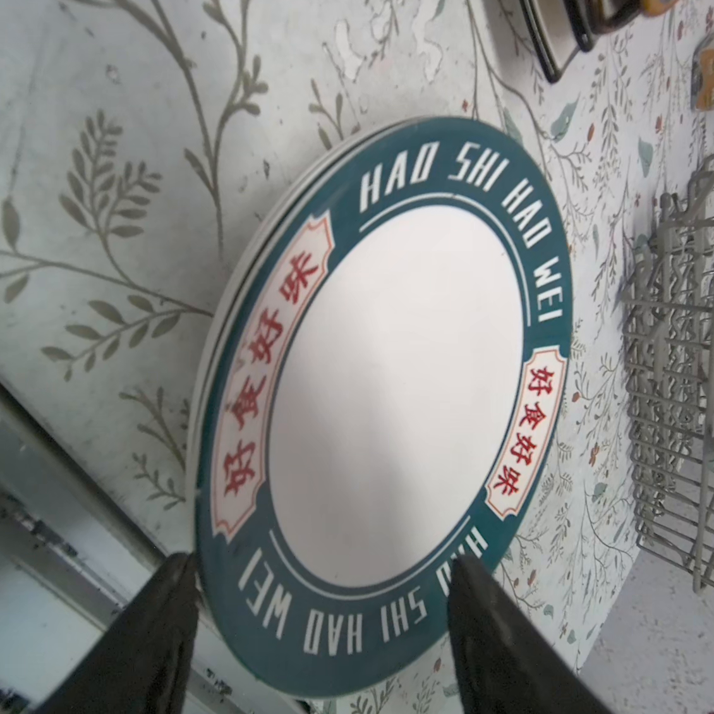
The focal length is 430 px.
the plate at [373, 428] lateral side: right
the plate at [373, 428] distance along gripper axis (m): 0.059
